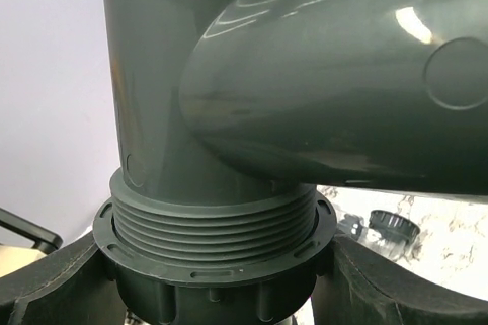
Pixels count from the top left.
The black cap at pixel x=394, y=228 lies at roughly 51.9 centimeters from the camera.
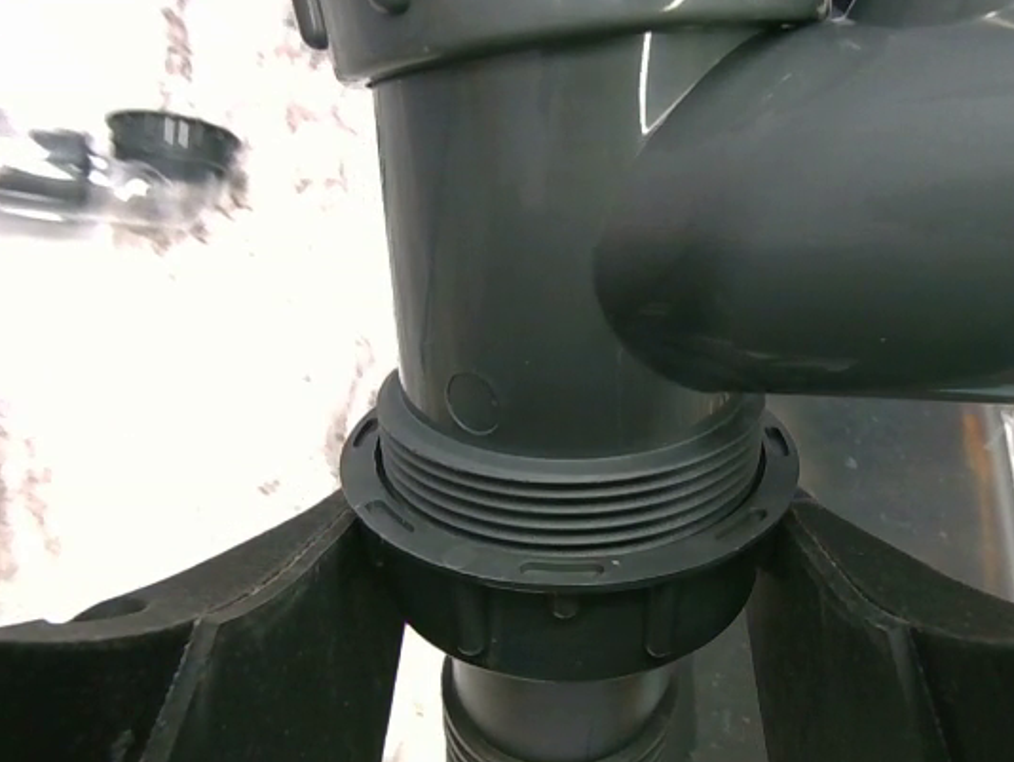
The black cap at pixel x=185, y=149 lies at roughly 41.1 centimeters from the camera.
